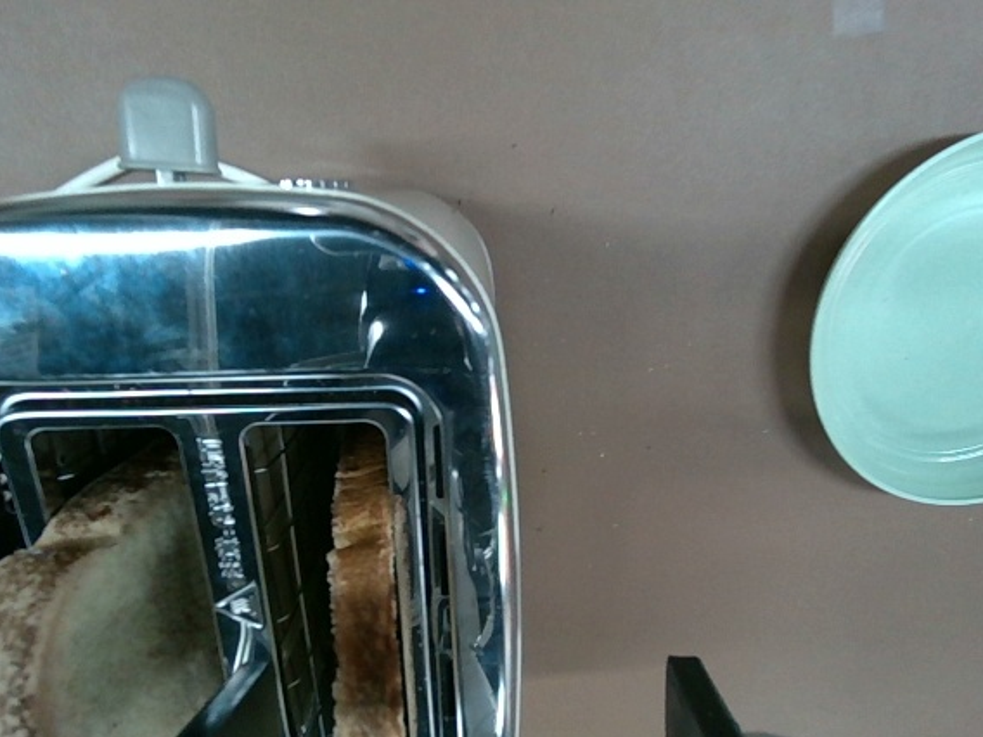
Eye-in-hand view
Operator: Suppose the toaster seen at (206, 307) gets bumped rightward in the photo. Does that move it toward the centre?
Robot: yes
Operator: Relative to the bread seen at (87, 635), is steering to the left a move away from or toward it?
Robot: toward
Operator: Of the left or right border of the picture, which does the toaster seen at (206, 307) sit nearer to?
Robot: left
